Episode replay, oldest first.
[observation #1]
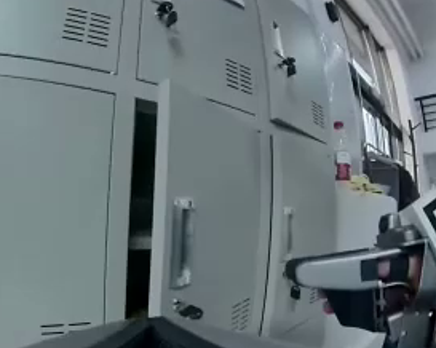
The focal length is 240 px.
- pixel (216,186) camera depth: 0.353 metres
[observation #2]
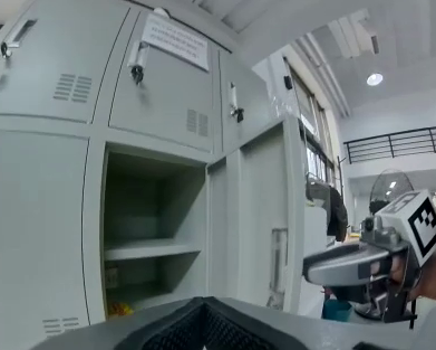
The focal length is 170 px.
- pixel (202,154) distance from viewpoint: 0.437 metres
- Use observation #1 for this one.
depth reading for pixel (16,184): 0.218 metres
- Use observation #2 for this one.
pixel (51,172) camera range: 0.210 metres
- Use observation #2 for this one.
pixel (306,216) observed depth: 0.658 metres
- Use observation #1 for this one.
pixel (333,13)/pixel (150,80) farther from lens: Pixel (333,13)
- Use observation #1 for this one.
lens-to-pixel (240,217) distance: 0.409 metres
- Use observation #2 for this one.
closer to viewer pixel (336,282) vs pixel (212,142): Pixel (336,282)
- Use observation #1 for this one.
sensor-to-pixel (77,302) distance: 0.246 metres
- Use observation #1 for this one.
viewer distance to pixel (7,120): 0.218 metres
